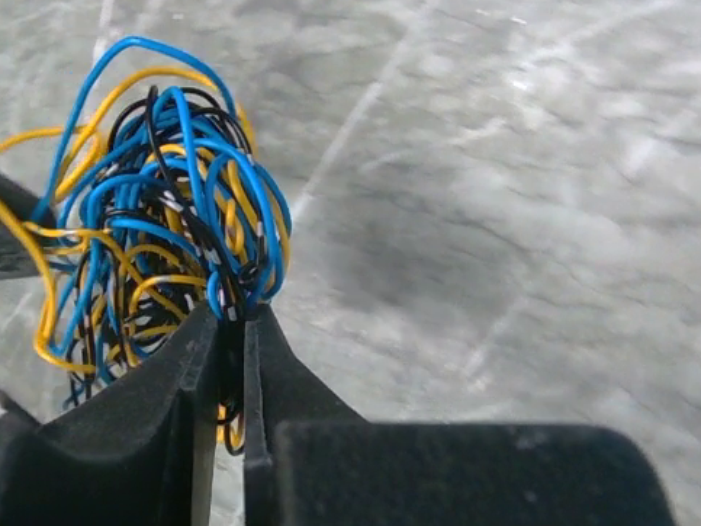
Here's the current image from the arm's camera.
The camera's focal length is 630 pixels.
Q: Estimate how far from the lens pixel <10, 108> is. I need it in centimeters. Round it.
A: around 29 centimetres
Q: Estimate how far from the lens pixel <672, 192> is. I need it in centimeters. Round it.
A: around 17 centimetres
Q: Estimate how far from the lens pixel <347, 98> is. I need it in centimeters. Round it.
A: around 21 centimetres
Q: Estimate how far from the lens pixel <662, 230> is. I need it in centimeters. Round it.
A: around 17 centimetres
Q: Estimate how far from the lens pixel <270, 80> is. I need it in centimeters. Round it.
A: around 22 centimetres
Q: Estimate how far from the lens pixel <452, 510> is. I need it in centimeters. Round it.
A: around 3 centimetres
